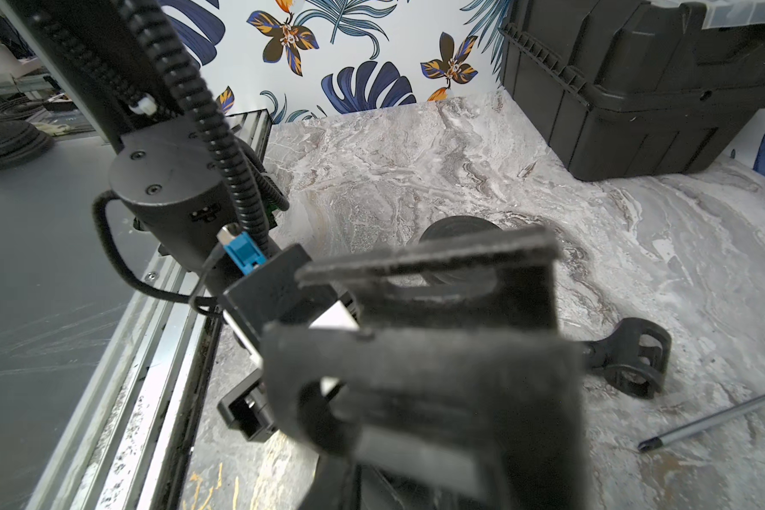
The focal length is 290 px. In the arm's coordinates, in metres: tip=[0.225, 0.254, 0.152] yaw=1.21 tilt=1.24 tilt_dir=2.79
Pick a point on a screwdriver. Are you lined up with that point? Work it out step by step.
Screwdriver: pixel (724, 415)
Going straight down, the gripper lands at: (404, 486)
Offset right in the image ≈ 0.239 m
Offset up in the image ≈ 0.040 m
Image right, in the arm's axes = (cos(yaw), sin(yaw)) = (cos(1.21), sin(1.21)) = (0.353, 0.936)
Image up, in the arm's axes = (-sin(yaw), cos(yaw)) = (-0.936, 0.353)
Move = offset right × image right + offset up × image up = 0.239 × (0.353, 0.936) + 0.040 × (-0.936, 0.353) = (0.047, 0.238) m
Target = tip + move = (0.225, 0.254) + (0.047, 0.238) = (0.272, 0.492) m
Distance to move = √(0.047² + 0.238²) = 0.243 m
Lined up (within 0.02 m)? 0.243 ≥ 0.02, so no
